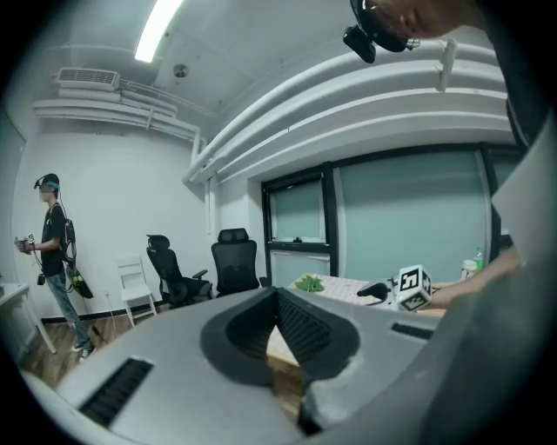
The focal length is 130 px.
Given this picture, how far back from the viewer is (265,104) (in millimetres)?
713

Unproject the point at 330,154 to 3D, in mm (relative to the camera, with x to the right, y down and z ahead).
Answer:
(475, -629, 1080)

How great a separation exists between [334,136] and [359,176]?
478 mm

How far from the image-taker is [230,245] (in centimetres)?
144.7

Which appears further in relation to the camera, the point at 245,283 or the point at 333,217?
the point at 245,283

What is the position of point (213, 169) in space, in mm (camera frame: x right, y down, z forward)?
(-873, -725, 1595)

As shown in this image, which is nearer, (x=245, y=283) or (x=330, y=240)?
(x=330, y=240)

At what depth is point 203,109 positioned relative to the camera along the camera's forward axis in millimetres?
1564

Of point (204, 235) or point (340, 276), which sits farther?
point (204, 235)

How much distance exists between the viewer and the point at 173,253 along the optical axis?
1092 millimetres

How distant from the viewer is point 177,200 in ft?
5.952

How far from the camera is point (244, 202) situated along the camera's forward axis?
1664 millimetres

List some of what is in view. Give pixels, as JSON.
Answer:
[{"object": "ceiling strip lamp", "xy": [160, 26]}]

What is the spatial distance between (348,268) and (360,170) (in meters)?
1.021

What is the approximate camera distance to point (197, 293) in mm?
1300

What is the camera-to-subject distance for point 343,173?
125.1 centimetres

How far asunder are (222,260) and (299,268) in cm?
93.8

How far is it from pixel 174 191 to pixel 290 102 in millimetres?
2058
